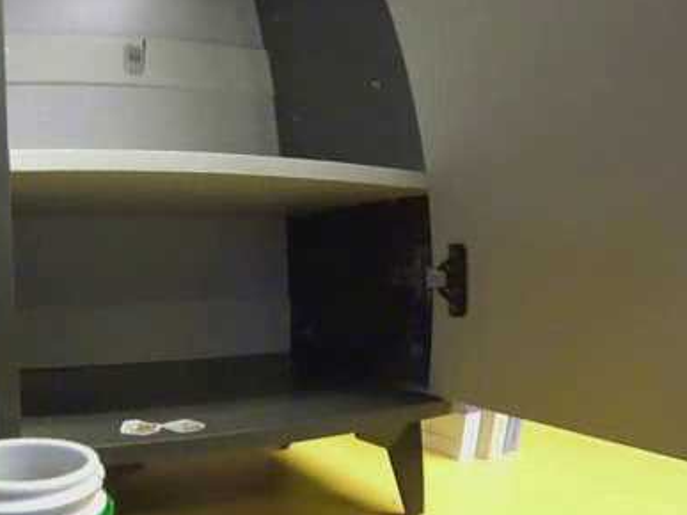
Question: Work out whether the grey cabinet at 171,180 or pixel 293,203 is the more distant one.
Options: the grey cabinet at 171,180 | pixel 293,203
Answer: pixel 293,203

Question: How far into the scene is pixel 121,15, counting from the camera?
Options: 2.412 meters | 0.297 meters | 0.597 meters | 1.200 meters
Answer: 0.597 meters

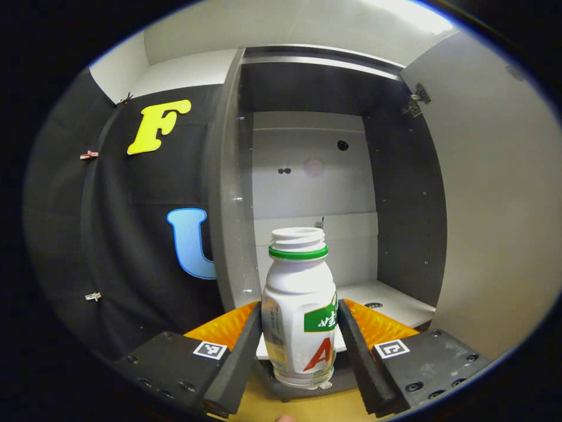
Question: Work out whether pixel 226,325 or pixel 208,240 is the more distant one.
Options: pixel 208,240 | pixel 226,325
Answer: pixel 208,240

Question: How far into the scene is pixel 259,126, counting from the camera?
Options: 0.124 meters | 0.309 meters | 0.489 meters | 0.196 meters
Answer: 0.489 meters

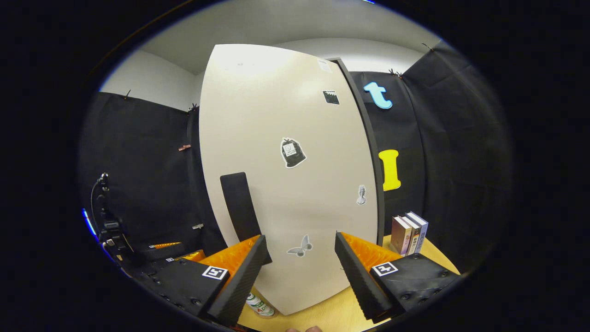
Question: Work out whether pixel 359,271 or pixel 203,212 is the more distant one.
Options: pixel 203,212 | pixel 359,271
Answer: pixel 203,212

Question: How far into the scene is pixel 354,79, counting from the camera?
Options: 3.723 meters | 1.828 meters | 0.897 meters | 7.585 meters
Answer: 0.897 meters

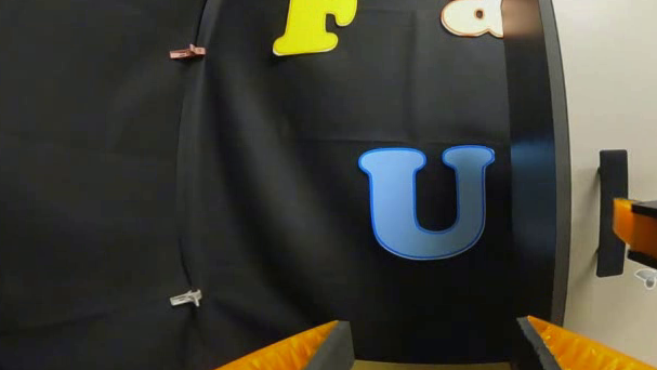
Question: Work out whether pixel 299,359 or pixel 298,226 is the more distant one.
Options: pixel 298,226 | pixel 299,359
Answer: pixel 298,226

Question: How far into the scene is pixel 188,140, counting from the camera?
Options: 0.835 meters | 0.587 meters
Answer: 0.835 meters

